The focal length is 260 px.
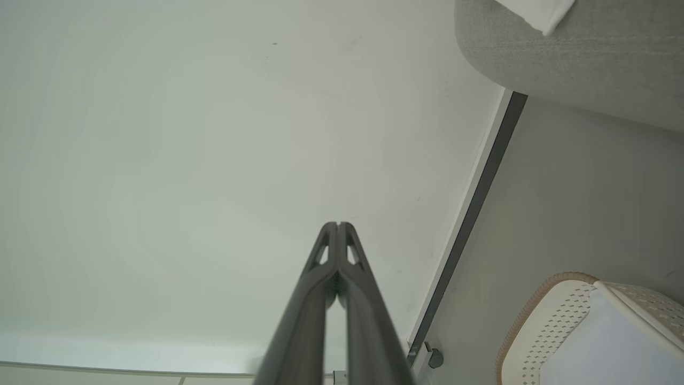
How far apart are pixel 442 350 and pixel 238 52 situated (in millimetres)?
1082

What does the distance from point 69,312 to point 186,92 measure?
94.9 cm

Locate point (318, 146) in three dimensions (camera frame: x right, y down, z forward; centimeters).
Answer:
(-5.7, -16.3, 64.6)

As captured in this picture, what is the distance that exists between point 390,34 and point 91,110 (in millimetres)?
678

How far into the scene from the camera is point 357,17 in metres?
0.514

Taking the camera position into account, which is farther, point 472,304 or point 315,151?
point 472,304

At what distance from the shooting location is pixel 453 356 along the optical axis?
0.860 meters

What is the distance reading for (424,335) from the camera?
1.046 m

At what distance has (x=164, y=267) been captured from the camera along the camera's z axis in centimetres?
80.5

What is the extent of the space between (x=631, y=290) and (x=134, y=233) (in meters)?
1.058

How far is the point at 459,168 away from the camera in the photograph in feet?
2.295

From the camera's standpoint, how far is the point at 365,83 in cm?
57.8

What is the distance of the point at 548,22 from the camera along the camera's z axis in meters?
0.185

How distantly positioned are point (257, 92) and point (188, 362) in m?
1.124

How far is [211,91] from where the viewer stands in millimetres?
566

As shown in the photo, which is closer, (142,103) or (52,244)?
(142,103)

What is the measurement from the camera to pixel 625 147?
0.405m

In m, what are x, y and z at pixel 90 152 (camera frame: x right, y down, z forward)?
(-0.608, -0.144, 0.608)

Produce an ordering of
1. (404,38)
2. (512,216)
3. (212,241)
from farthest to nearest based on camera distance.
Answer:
1. (212,241)
2. (512,216)
3. (404,38)

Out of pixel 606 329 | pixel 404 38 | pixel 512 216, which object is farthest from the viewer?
pixel 512 216

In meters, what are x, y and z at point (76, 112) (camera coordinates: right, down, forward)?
(-0.597, -0.226, 0.558)

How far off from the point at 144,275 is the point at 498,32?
1040 millimetres
